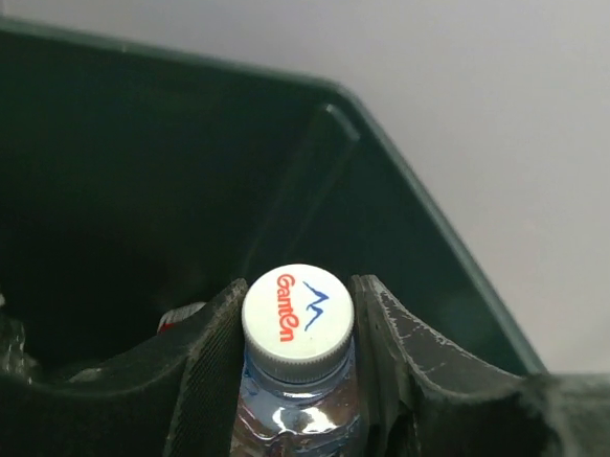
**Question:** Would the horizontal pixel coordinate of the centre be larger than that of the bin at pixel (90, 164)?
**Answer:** yes

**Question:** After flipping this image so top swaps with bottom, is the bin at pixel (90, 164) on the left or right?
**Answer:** left

